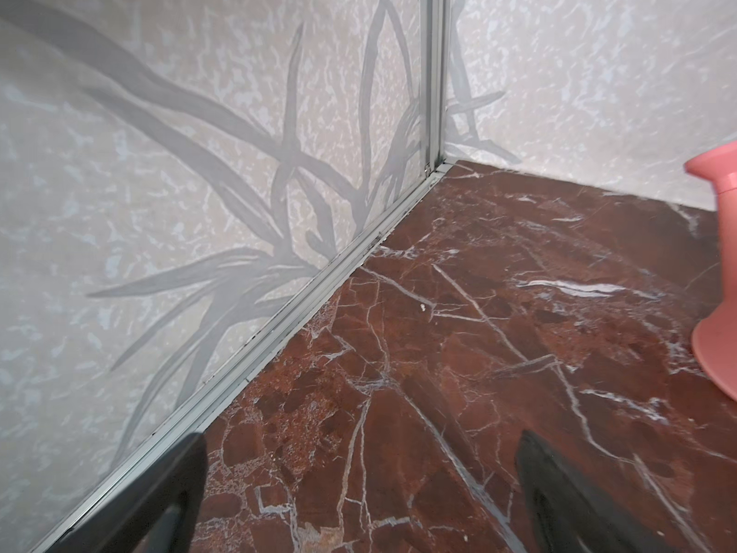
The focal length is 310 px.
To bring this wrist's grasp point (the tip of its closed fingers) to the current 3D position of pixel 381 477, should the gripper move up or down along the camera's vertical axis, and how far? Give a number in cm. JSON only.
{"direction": "down", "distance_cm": 9.1}

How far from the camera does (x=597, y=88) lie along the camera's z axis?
0.398 meters

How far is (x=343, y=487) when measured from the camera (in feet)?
0.757

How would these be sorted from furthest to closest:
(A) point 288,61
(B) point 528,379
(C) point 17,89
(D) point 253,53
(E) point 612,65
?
(E) point 612,65 → (A) point 288,61 → (D) point 253,53 → (B) point 528,379 → (C) point 17,89

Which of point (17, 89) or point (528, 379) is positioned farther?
point (528, 379)

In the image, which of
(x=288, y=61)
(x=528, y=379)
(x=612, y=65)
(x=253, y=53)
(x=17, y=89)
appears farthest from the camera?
(x=612, y=65)

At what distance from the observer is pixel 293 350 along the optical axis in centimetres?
31.4

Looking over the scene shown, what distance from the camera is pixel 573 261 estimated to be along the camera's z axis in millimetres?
349

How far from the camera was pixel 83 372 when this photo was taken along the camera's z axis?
10.10 inches

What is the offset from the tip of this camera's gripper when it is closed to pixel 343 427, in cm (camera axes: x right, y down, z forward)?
(-1.8, 6.8, 16.4)

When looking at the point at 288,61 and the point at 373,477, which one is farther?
the point at 288,61

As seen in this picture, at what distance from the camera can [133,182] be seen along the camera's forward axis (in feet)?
0.810

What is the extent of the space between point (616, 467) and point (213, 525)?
0.950 feet

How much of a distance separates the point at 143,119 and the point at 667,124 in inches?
21.93

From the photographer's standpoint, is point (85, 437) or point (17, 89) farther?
point (85, 437)

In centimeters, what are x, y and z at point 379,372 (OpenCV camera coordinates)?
(1.0, 8.3, 28.9)

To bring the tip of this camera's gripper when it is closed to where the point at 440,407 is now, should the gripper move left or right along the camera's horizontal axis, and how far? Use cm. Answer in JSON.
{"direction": "right", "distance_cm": 6.2}

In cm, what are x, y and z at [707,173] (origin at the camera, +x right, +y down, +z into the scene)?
(27.2, -7.7, 25.6)

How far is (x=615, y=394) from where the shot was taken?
0.252m

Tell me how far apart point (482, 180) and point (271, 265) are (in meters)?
0.331

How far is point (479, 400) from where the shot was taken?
0.858ft

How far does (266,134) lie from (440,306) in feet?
0.819

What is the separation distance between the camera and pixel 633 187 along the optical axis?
1.390 ft

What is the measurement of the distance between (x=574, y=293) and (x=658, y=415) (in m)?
0.117

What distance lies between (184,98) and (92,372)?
0.234m

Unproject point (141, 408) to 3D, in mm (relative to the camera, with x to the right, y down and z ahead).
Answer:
(-228, 124, 305)

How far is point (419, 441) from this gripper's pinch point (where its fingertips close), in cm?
17.2
